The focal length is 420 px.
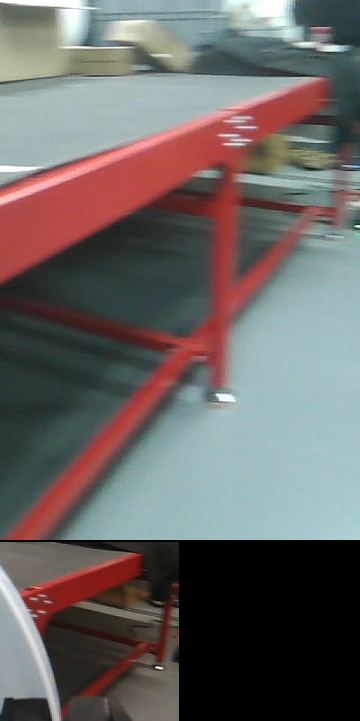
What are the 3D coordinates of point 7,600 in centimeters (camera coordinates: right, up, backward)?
(-2.3, 0.9, -11.7)

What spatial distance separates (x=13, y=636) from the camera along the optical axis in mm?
124

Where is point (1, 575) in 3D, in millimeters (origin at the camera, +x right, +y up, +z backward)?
(-25, 16, -119)

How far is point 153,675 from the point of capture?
2.515 meters

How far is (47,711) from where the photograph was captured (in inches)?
4.12

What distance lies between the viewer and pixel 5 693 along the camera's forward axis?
0.439 ft

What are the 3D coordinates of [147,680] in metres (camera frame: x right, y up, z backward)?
(0.324, -0.273, -2.451)

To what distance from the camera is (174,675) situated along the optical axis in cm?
255.8

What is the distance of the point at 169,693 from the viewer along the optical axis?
7.669 feet

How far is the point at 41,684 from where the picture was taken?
0.372 feet

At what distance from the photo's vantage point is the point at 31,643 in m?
0.114

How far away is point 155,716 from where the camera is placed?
2.099 metres
